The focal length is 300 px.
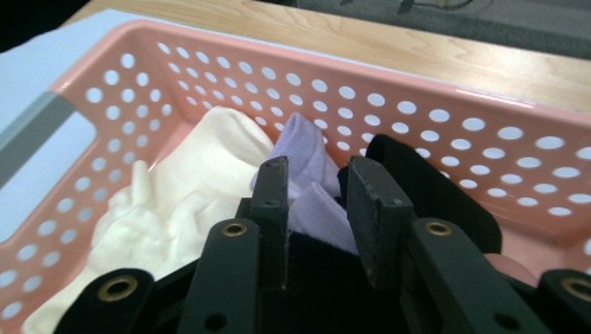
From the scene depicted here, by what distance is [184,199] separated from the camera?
0.19 meters

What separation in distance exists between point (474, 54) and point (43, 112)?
0.32 metres

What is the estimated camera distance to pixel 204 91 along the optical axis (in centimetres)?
20.6

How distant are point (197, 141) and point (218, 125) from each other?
0.02 m

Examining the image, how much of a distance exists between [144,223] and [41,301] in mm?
77

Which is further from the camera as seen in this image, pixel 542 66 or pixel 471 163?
pixel 542 66

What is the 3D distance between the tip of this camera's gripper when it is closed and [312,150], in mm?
61

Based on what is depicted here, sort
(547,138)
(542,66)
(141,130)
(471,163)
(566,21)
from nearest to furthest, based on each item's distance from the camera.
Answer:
1. (547,138)
2. (471,163)
3. (141,130)
4. (542,66)
5. (566,21)

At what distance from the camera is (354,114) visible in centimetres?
16.3

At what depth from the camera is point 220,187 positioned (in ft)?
0.65

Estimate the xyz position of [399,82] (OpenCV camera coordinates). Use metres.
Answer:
(0.047, -0.038, 0.135)

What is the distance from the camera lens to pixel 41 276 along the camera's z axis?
17.4 centimetres

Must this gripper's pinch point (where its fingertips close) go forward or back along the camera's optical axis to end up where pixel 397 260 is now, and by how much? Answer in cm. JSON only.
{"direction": "back", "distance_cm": 3.4}

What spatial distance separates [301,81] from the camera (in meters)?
0.16

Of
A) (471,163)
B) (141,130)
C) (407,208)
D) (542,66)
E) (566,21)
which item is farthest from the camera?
(566,21)

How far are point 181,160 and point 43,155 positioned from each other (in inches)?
6.05

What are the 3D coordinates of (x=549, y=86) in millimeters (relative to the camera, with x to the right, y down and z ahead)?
(207, -65, 244)

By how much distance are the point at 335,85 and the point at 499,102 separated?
71mm

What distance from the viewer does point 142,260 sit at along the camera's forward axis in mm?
169

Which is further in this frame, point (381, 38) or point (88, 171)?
point (381, 38)

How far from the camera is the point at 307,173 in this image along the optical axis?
165 millimetres

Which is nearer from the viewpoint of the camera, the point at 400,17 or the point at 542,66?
the point at 542,66

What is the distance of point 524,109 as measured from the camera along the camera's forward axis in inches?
4.75

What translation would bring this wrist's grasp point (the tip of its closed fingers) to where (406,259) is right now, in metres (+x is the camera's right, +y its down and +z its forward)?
(0.019, 0.016, -0.038)

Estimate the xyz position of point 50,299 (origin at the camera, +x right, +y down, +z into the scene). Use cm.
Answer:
(-13.9, 7.6, 17.2)

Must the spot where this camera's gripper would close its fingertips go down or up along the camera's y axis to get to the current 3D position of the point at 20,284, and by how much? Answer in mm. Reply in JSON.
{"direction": "down", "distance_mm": 58}

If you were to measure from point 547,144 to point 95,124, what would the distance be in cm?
23.3
